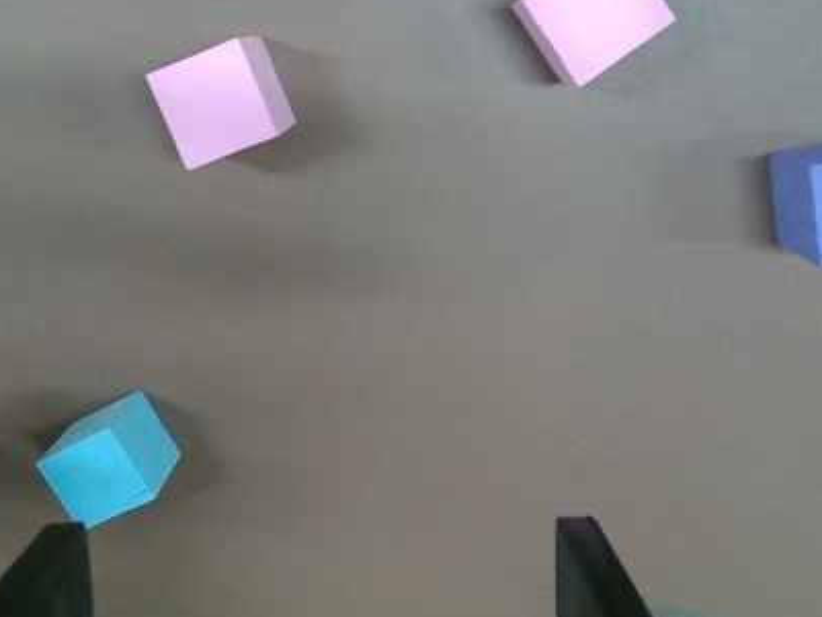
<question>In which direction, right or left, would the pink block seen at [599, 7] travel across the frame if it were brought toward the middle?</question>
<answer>left</answer>
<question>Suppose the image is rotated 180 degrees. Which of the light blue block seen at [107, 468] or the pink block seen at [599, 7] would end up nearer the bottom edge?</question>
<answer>the pink block</answer>
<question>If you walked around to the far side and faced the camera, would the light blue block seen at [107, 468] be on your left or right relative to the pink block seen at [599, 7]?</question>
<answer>right</answer>
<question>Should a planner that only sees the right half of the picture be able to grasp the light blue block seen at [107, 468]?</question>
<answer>no</answer>
